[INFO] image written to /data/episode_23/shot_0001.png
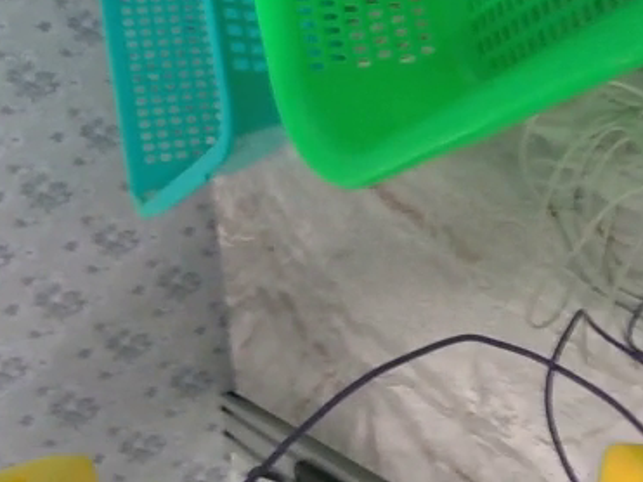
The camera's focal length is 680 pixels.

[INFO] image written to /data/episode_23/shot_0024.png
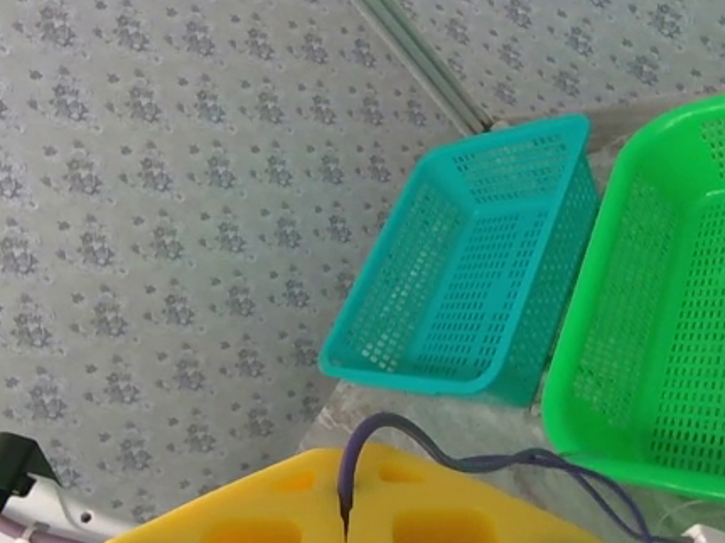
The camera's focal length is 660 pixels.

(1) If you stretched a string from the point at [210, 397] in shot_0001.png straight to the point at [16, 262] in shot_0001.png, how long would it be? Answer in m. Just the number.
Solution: 0.263
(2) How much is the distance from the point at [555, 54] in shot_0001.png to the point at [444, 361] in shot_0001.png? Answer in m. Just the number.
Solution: 0.255
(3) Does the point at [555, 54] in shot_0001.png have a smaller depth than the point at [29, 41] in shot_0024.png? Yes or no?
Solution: yes
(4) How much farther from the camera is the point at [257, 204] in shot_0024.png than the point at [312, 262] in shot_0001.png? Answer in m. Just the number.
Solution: 0.345
